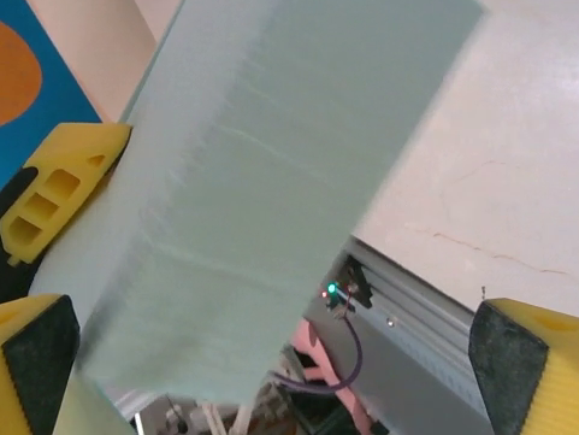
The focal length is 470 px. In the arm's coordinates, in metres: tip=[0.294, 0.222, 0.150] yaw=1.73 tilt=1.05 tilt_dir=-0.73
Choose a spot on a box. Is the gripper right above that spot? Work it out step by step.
Box: at (282, 160)
Spot straight below the gripper: (284, 309)
Offset right in the image ≈ -0.018 m
Offset up in the image ≈ 0.021 m
Image right, in the arm's axes = (cos(yaw), sin(yaw)) = (cos(1.73), sin(1.73)) = (-0.159, 0.987)
Image up, in the arm's axes = (-sin(yaw), cos(yaw)) = (-0.987, -0.159)
Move = offset right * image right + offset up * image up = -0.018 * (-0.159, 0.987) + 0.021 * (-0.987, -0.159) = (-0.018, -0.021) m
Goal = tip + move = (0.294, 0.222) + (-0.018, -0.021) = (0.276, 0.201) m
Length of the move = sqrt((-0.018)^2 + (-0.021)^2) = 0.028 m
Lined up (within 0.02 m)? 0.028 >= 0.02, so no
